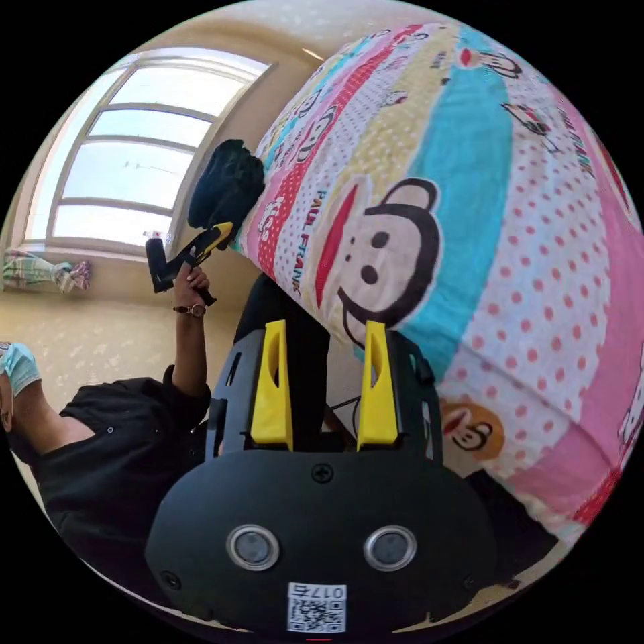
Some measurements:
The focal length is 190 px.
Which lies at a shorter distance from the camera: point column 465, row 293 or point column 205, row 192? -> It's point column 465, row 293.
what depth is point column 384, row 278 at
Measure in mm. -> Approximately 158 millimetres.
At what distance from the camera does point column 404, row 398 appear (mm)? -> About 70 millimetres.
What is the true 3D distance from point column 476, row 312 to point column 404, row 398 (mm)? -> They're about 86 millimetres apart.
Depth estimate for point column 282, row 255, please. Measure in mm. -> 290 millimetres.
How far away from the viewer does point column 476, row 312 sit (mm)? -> Its depth is about 101 millimetres.
